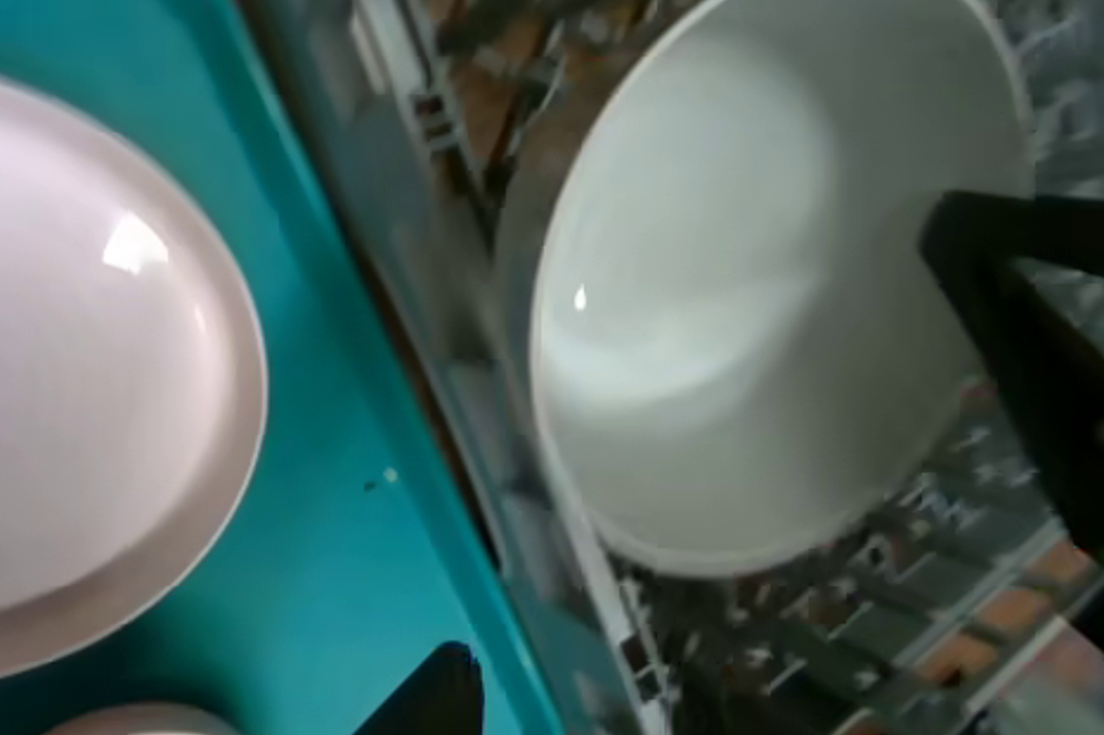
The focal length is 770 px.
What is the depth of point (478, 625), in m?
0.350
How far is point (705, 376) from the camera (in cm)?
20.9
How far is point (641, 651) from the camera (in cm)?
27.6
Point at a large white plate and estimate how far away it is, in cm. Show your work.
Position in the image: (48, 362)
Opposite edges: (44, 100), (44, 660)
Size in pixels = 660 - 100 = 560 px
Physical size ≈ 17.8 cm
Depth = focal length * physical size / size in pixels = 770 * 17.8 / 560 = 24.5 cm
